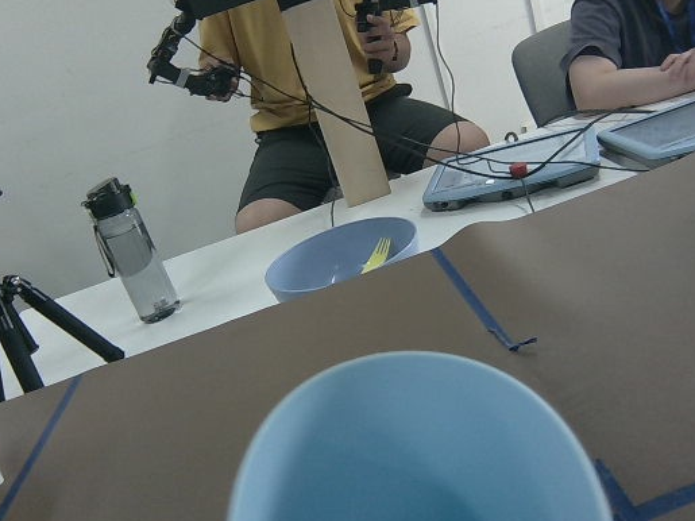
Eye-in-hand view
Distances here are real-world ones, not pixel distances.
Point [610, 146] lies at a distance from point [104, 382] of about 85.4 cm.
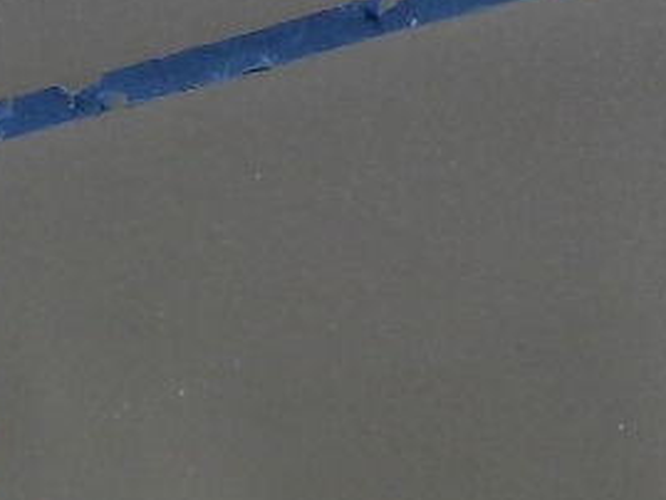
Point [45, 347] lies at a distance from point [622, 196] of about 14.6 cm.
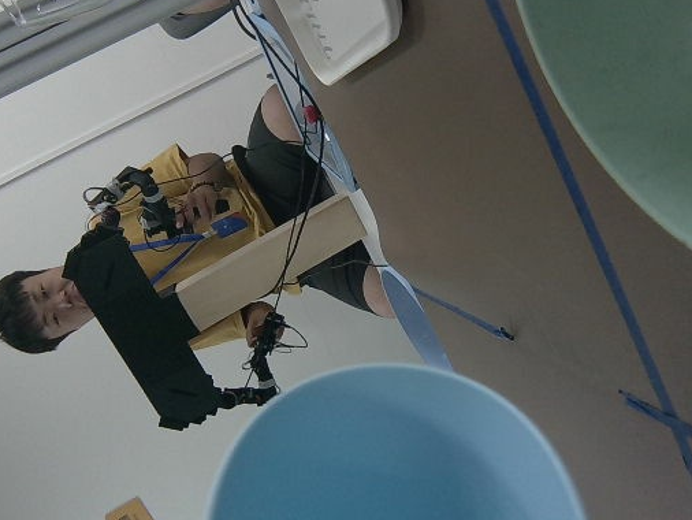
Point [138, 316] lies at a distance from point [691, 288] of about 110.9 cm.
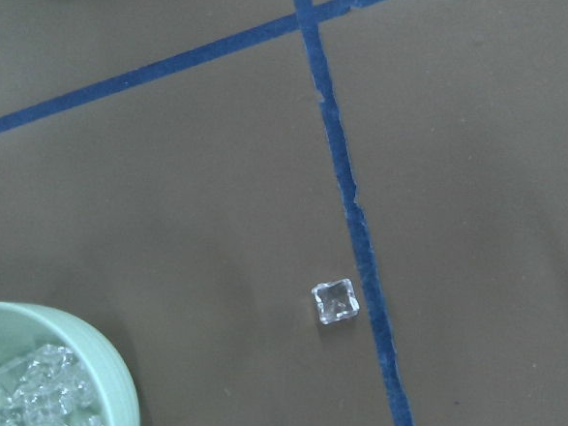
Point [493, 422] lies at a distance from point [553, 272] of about 7.9 cm.
